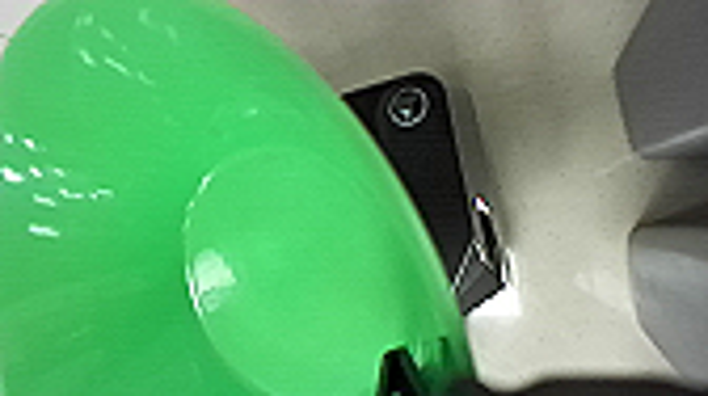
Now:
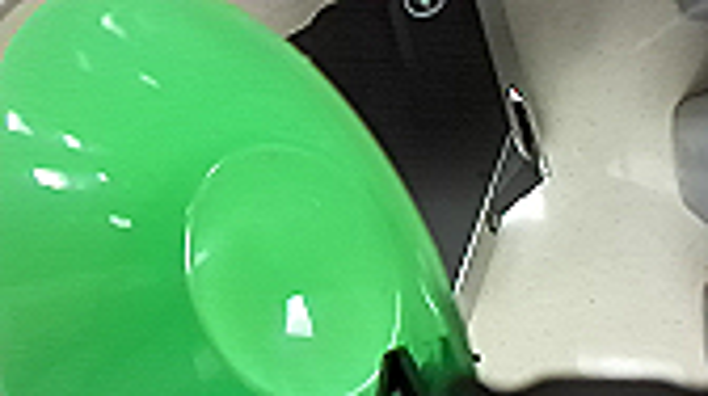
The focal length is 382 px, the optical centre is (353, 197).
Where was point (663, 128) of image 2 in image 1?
[620, 251]
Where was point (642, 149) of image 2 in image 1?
[601, 267]
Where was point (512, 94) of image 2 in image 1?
[478, 204]
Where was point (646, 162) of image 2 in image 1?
[605, 280]
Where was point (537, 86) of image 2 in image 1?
[505, 194]
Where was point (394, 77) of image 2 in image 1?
hidden
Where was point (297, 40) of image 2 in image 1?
hidden
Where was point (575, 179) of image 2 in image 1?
[539, 288]
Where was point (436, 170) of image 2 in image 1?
hidden
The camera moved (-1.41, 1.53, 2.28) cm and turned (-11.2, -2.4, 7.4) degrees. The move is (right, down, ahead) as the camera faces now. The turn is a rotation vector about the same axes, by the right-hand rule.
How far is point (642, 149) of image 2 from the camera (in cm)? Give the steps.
Same point in image 1: (601, 267)
Lens distortion: small
Corrected for the turn = (601, 267) rotated by (11.2, 2.4, -7.4) degrees = (624, 159)
Parallax in x = 624 - 642 = -18 px
Pixels from centre = 624 - 353 = 271 px
Depth = (focal length * move right - pixels from centre * move ahead) / parallax = (382 * (-1.41) - 271 * 2.28) / (-18) = (-538.62 - 617.88) / (-18) = -1156.5 / (-18) = 64.2 cm
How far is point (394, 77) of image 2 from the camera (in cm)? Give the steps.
Same point in image 1: hidden, so can't triangulate
Estimated depth ~ 49.5 cm
